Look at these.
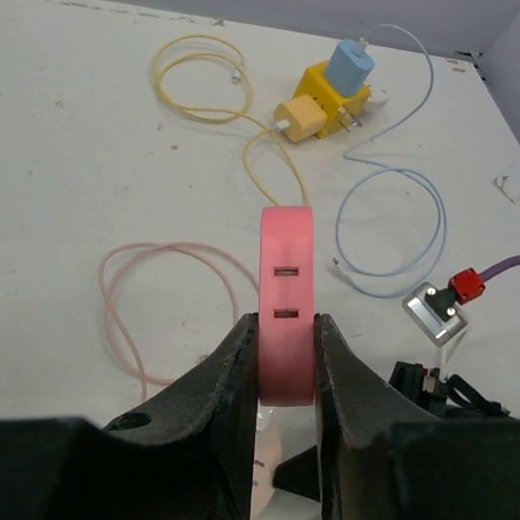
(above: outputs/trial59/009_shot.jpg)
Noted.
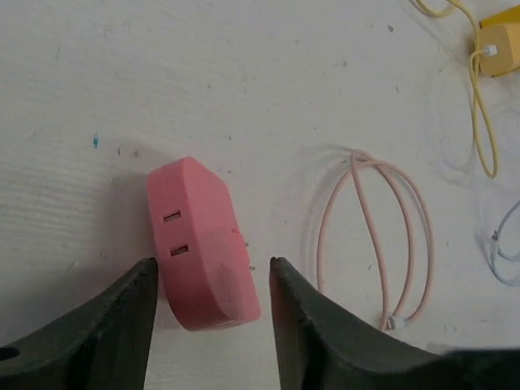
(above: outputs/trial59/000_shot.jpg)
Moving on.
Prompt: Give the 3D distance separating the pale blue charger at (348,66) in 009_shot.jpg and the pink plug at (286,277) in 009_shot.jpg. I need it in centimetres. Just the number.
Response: 40.2

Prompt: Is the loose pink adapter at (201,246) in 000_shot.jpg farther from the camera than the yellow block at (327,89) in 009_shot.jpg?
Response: no

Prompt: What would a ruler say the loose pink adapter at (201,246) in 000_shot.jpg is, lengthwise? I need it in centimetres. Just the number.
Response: 6.5

